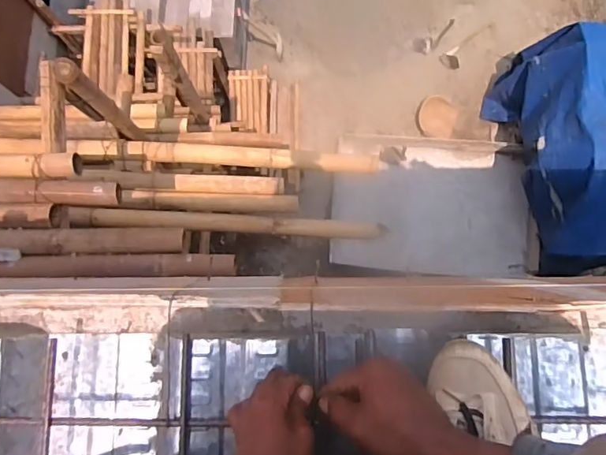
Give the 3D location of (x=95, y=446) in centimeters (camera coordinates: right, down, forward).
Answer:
(-25.4, 26.6, 61.7)

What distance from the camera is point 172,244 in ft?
3.850

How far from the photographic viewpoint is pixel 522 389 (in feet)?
1.869

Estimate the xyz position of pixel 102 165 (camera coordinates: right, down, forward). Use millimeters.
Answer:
(-745, -231, 1802)

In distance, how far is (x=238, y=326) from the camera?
630mm

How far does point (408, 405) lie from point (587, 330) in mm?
318

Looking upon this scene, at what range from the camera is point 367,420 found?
45.7cm

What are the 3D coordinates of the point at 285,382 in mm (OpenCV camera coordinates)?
(-19, 160, 526)

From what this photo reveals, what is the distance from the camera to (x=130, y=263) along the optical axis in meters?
1.164

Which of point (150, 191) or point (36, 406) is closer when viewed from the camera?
point (36, 406)

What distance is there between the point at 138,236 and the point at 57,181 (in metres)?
0.238

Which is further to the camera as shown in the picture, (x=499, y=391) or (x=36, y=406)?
(x=36, y=406)

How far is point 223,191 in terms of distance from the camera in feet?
5.849

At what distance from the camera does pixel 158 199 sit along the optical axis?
1.808 meters

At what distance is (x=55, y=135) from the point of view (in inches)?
50.28

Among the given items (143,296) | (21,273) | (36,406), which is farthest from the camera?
(21,273)

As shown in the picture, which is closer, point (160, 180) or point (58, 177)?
point (58, 177)

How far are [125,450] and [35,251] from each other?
2.423 ft

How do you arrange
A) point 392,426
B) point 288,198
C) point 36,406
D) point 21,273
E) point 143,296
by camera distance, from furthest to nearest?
point 288,198 > point 21,273 > point 36,406 > point 143,296 > point 392,426

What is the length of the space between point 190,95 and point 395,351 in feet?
7.612

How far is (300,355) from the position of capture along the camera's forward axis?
61.4 centimetres

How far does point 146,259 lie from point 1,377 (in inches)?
23.58

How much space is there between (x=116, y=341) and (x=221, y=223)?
3.792 feet
